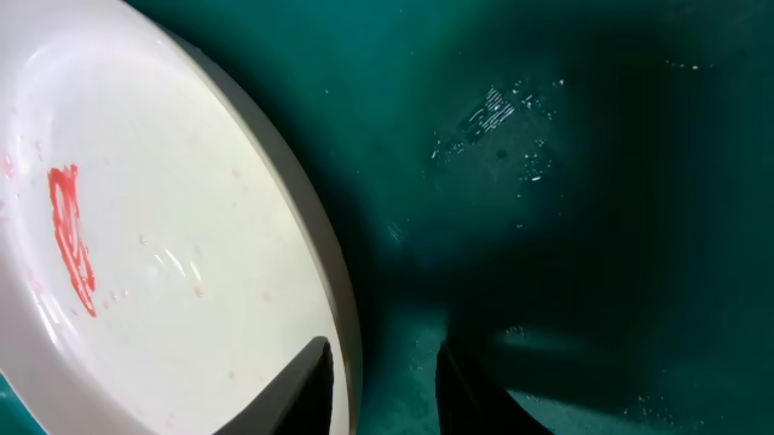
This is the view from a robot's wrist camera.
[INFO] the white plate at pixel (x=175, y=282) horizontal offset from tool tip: Left by 0.07 m.
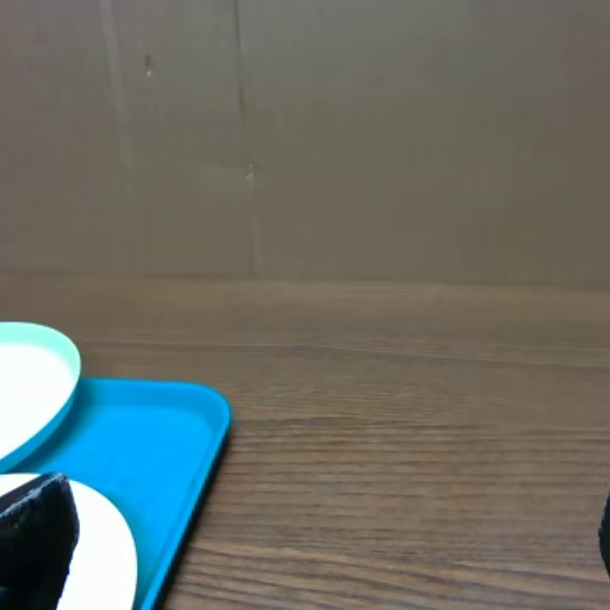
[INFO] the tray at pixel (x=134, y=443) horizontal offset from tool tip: Left by 0.14 m.
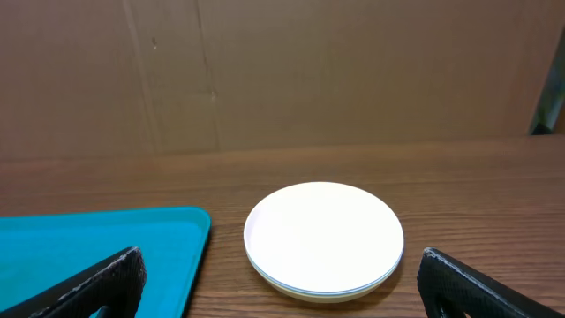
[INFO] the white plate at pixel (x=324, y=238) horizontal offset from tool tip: Right by 0.05 m.
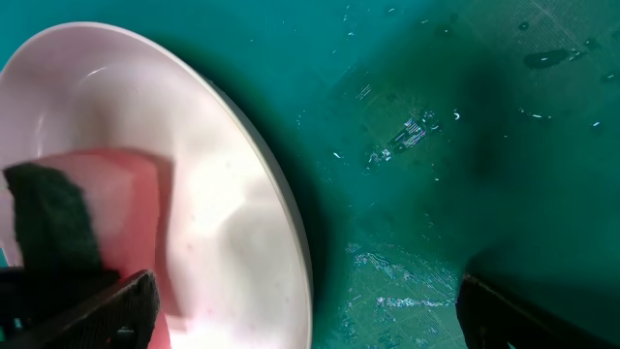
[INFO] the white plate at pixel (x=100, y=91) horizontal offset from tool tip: Left by 0.09 m.
